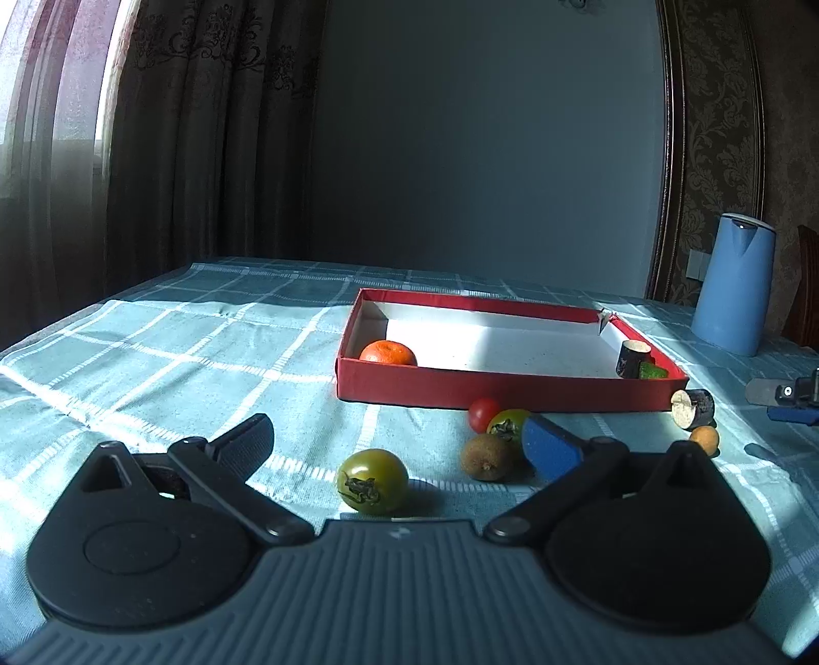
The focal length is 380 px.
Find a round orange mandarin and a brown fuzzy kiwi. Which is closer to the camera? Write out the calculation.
Round orange mandarin: pixel (388, 354), depth ≈ 28.0 cm
Brown fuzzy kiwi: pixel (486, 457), depth ≈ 19.6 cm
Compare the depths: 19.6 < 28.0
Answer: brown fuzzy kiwi
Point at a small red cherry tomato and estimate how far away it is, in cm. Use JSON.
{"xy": [483, 412], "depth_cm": 24.4}
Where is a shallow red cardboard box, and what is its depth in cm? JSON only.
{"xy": [507, 391], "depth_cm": 26.8}
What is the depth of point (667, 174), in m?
0.871
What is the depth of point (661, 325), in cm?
54.8
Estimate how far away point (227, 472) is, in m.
0.079
